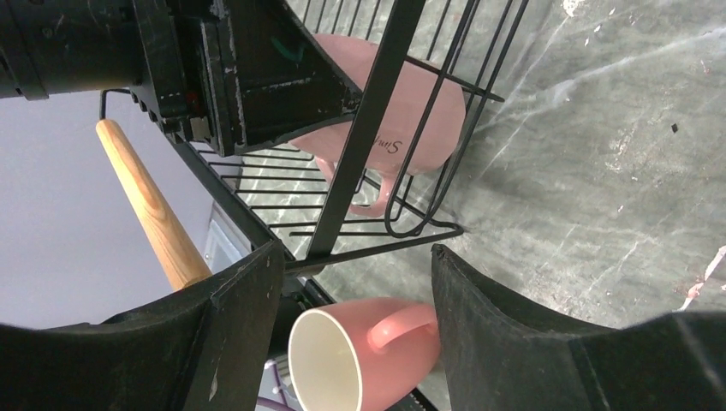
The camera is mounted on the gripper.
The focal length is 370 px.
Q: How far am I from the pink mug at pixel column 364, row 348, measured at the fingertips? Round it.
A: approximately 11 centimeters
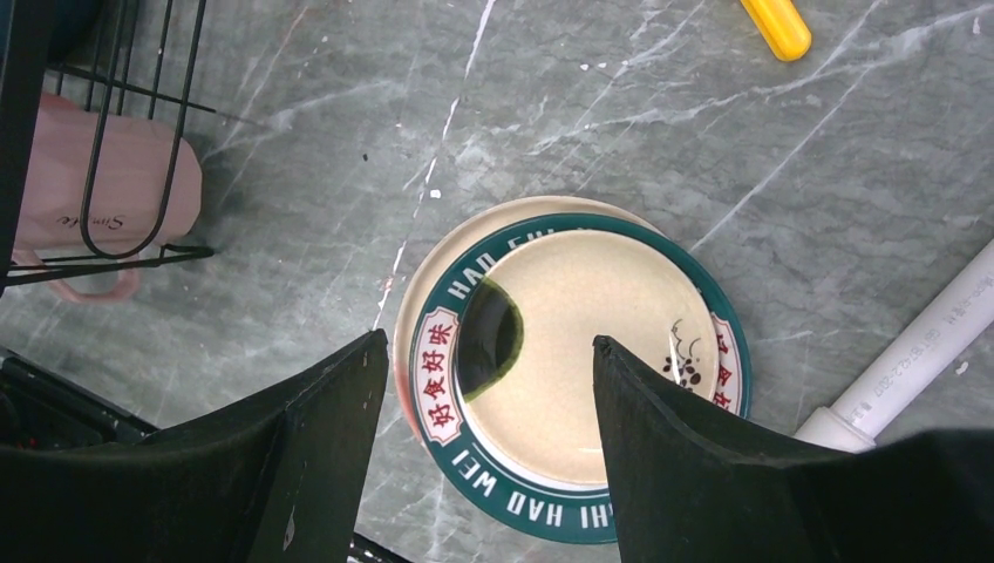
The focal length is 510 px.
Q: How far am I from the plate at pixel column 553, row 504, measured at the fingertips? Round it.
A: approximately 21 centimeters
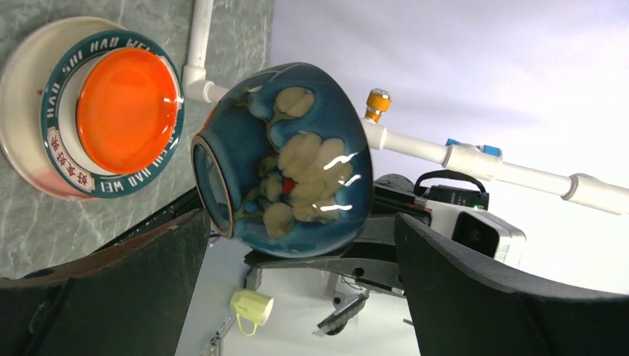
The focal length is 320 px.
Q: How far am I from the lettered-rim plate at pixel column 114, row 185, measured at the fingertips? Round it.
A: approximately 35 centimeters
